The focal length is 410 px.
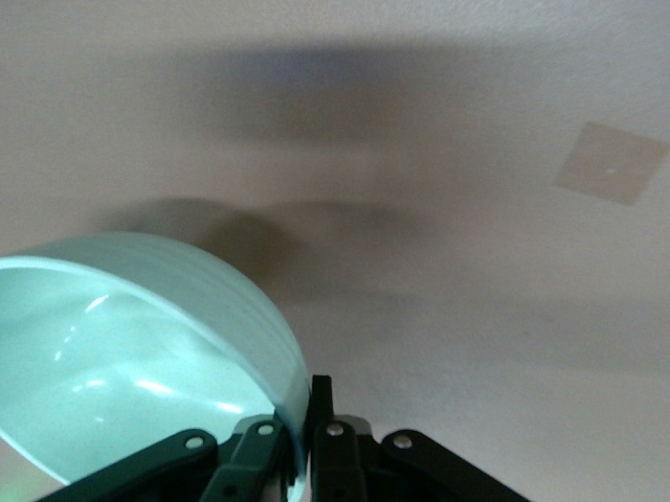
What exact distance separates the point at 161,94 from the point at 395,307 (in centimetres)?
13.5

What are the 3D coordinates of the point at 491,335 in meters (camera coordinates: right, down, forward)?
(0.072, 0.039, 0.190)

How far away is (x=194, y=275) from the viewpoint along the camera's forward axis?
120 millimetres

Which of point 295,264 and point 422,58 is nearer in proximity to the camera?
point 422,58

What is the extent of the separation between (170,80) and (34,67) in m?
0.060

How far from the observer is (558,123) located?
14.1cm

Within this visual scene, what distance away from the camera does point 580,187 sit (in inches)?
5.90

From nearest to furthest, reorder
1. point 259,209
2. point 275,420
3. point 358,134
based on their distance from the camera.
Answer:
point 275,420, point 358,134, point 259,209

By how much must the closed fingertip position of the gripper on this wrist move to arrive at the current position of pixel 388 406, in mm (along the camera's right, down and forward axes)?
(39, 26, 61)

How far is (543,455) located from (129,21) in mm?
286

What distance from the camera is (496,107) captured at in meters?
0.142

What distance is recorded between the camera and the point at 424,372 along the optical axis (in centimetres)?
20.8

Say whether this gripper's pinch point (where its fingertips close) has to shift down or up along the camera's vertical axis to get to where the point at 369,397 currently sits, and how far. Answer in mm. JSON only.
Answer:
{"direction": "down", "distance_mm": 21}

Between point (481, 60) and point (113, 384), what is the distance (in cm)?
19.5

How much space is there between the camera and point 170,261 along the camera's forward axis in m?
0.121

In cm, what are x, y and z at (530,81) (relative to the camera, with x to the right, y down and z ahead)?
(6.5, -5.8, 13.6)

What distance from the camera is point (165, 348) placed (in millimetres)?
183

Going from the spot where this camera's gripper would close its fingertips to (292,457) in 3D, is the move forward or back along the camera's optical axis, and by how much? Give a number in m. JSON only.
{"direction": "back", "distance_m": 0.038}

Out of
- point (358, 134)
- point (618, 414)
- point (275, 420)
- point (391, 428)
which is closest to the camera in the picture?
point (275, 420)

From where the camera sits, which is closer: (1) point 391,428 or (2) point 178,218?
(2) point 178,218

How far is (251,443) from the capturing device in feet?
0.362

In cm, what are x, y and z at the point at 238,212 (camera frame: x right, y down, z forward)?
(-4.4, -1.8, 18.1)

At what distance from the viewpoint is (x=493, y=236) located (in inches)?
6.50

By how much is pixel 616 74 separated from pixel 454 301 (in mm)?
103

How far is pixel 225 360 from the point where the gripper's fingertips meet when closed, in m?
0.047

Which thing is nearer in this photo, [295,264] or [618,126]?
[618,126]

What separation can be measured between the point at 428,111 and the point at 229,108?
0.076m
